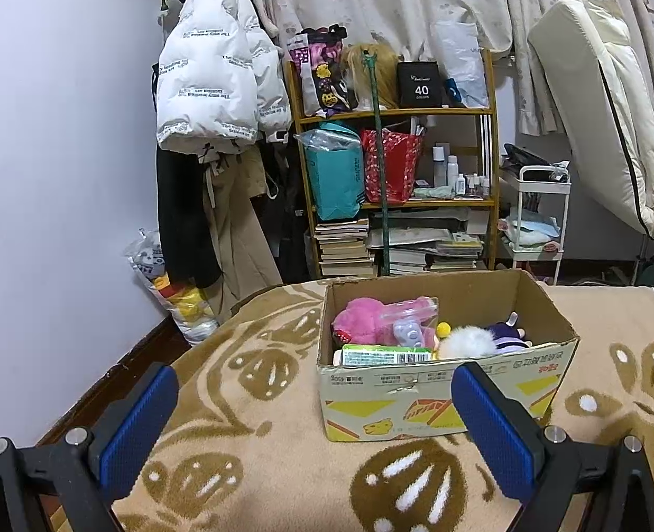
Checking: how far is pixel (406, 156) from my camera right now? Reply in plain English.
The depth at pixel (406, 156) is 103.3 centimeters.
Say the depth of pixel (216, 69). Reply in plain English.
Pixel (216, 69) is at a depth of 70.9 centimeters.
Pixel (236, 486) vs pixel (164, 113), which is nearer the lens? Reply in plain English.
Of pixel (236, 486) and pixel (164, 113), the lower depth value goes to pixel (236, 486).
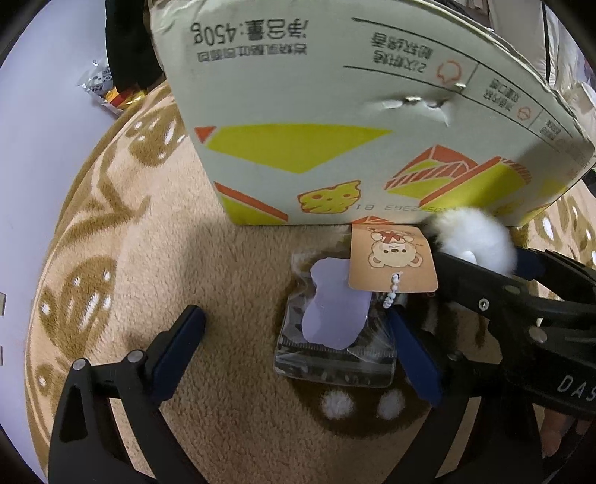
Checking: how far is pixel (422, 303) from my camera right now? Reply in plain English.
The depth at pixel (422, 303) is 11.3 centimeters.
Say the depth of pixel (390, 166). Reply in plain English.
Pixel (390, 166) is at a depth of 7.7 centimeters.
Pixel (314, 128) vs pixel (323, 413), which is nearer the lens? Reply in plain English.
Of pixel (314, 128) and pixel (323, 413), the lower depth value goes to pixel (314, 128).
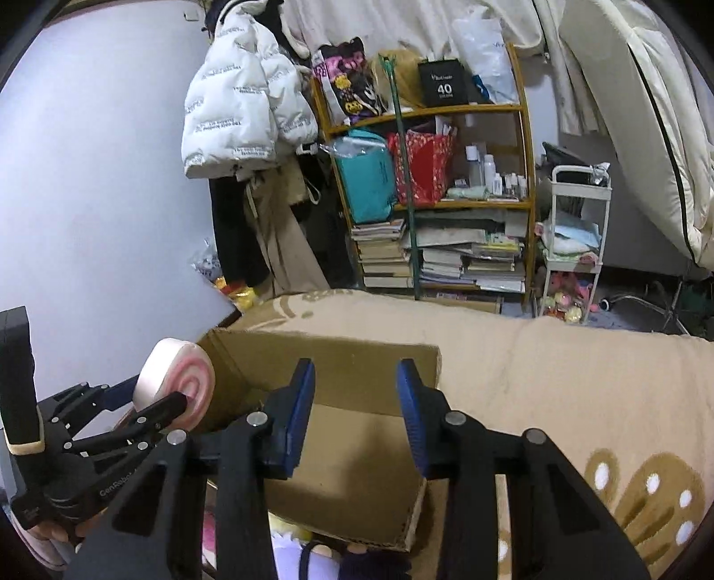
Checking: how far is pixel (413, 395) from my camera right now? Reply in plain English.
The depth at pixel (413, 395) is 9.1 centimeters.
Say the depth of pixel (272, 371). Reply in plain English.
Pixel (272, 371) is at a depth of 28.5 centimeters.
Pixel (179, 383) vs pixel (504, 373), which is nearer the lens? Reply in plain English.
Of pixel (179, 383) and pixel (504, 373), the lower depth value goes to pixel (179, 383).
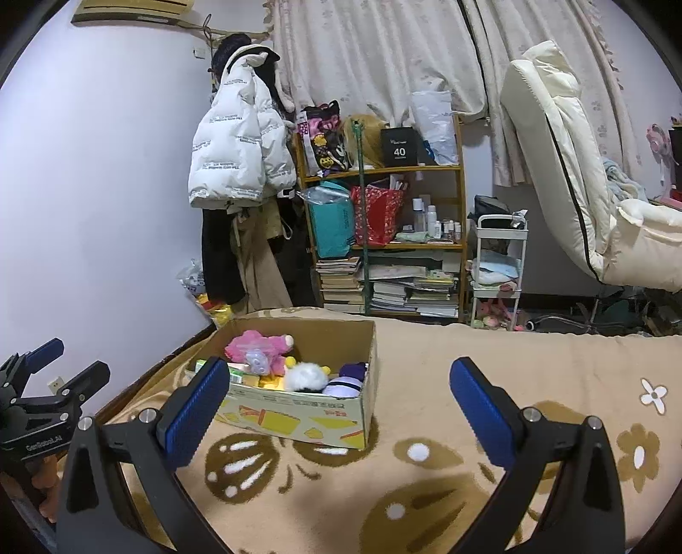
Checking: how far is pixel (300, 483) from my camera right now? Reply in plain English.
The depth at pixel (300, 483) is 25.1 centimeters.
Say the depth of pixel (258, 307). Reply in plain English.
Pixel (258, 307) is at a depth of 127.2 centimeters.
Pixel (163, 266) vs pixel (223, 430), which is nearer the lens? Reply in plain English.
Of pixel (163, 266) and pixel (223, 430), the lower depth value goes to pixel (223, 430).
